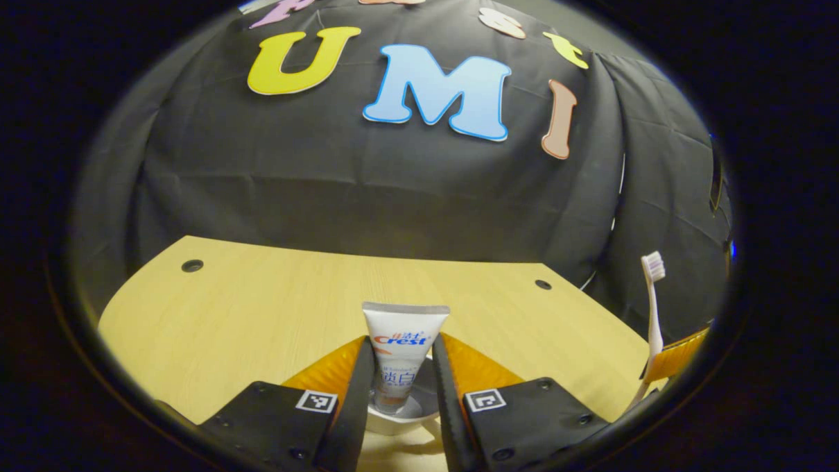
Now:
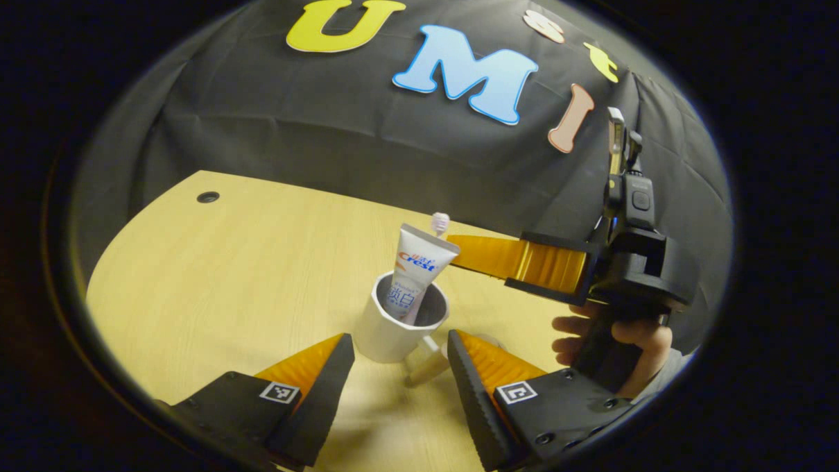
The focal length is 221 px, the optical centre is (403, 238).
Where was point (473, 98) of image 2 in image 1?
[453, 119]
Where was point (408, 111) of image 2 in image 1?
[387, 147]
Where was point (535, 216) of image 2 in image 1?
[547, 237]
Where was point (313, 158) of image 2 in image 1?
[296, 214]
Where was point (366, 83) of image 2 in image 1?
[336, 123]
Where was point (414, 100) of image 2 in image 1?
[390, 133]
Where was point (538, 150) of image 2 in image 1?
[535, 163]
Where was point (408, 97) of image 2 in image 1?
[383, 131]
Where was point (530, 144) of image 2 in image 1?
[525, 157]
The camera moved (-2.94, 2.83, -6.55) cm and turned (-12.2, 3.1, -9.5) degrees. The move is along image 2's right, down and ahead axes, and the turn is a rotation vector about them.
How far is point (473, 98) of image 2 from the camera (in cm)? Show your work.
Same point in image 1: (453, 119)
Lens distortion: too large to triangulate
Depth by eye ≈ 48.3 cm
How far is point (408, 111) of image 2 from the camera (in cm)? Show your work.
Same point in image 1: (387, 147)
Lens distortion: too large to triangulate
Depth by eye ≈ 50.0 cm
